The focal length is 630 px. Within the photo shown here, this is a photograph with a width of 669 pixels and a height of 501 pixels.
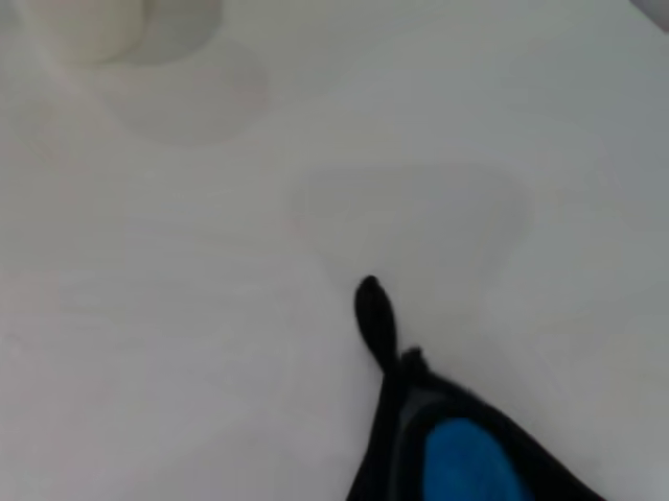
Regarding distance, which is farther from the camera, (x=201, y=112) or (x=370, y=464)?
(x=201, y=112)

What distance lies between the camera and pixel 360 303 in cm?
24.3

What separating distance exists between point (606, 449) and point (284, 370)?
113 mm

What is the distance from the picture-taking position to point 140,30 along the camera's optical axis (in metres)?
0.31

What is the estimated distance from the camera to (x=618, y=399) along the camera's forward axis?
224mm

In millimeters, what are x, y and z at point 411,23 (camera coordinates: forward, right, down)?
(330, 36, -119)

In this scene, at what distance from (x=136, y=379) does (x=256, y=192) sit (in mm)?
91

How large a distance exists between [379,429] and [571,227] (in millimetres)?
118

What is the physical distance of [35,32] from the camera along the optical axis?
29.5 cm

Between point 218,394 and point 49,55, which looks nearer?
point 218,394

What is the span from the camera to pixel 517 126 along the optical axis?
0.29 metres

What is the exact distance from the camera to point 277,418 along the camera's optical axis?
22.0 centimetres

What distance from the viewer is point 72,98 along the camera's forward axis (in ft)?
0.97

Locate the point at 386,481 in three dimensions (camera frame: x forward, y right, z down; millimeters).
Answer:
(207, 14, 75)

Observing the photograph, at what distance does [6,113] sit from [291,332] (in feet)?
0.56

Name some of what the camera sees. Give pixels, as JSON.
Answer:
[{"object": "rag", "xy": [460, 463]}]

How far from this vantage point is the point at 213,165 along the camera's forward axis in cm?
27.7
